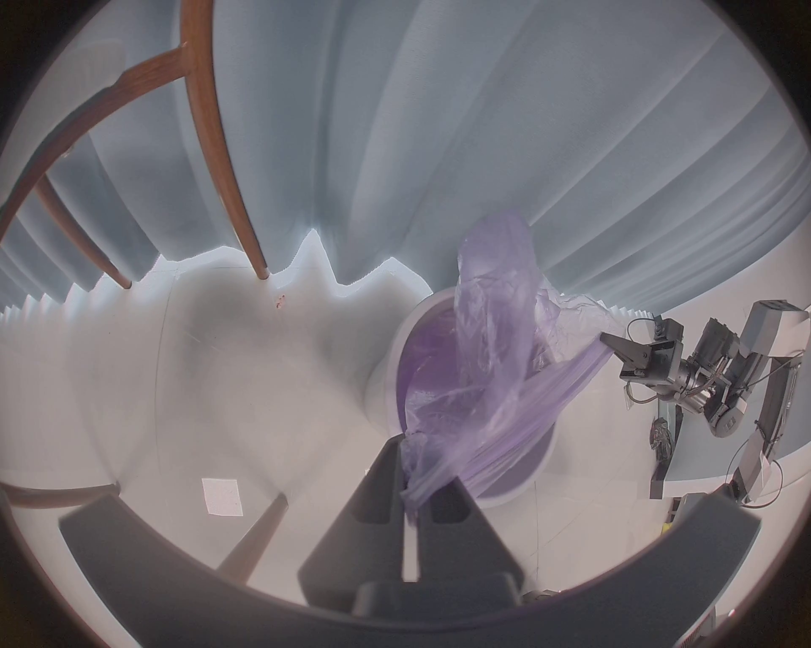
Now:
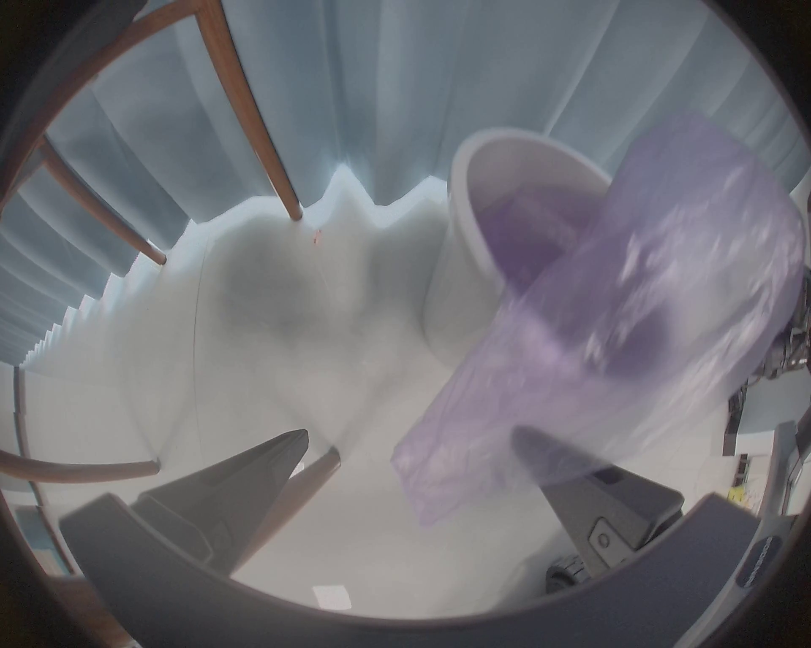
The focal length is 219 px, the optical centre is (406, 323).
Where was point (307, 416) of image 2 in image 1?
[260, 464]
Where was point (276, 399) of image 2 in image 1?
[233, 447]
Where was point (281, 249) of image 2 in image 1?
[245, 305]
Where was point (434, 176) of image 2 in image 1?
[395, 258]
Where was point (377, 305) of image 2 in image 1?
[327, 375]
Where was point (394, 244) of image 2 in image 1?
[348, 319]
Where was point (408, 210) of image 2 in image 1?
[366, 285]
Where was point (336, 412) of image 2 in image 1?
[286, 464]
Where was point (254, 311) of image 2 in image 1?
[216, 363]
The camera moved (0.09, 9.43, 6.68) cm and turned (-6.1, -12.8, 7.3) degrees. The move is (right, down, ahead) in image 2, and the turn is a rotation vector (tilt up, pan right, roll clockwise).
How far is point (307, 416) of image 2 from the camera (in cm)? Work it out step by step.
In image 1: (260, 464)
Lens distortion: too large to triangulate
Estimated depth ≈ 29.0 cm
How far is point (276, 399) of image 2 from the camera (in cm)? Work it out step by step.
In image 1: (233, 447)
Lens distortion: too large to triangulate
Estimated depth ≈ 29.2 cm
